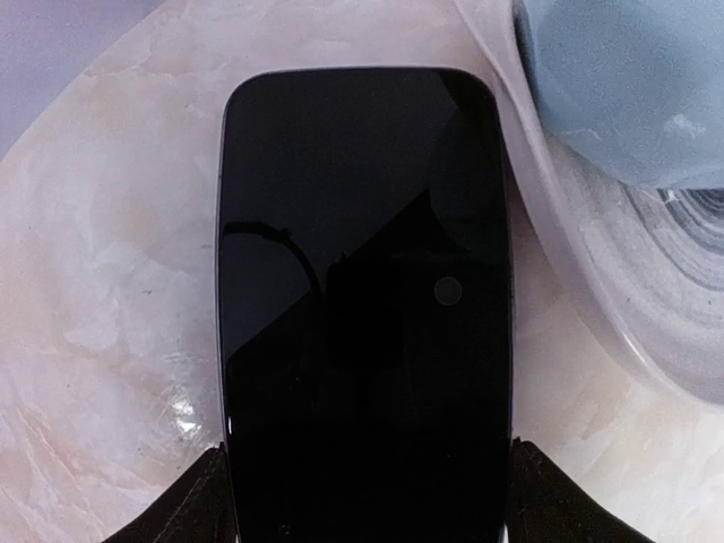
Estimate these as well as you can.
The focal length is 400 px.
Compute the norm of the vector from pixel (585, 346) to pixel (492, 114). Use metres. Round it. Tell me briefly.
0.07 metres
depth from camera for pixel (347, 118)
Use metres. Round it. Tell me briefly.
Around 0.09 metres.
distance from camera to pixel (492, 114), in metres? Round it. Tell me briefly.
Somewhere near 0.09 metres.
what is distance of pixel (585, 346) to the camera
Use metres. Round it. Tell me briefly.
About 0.10 metres.
So how far is pixel (479, 206) from pixel (427, 122), in metres? Round it. Tell me briefly.
approx 0.02 metres
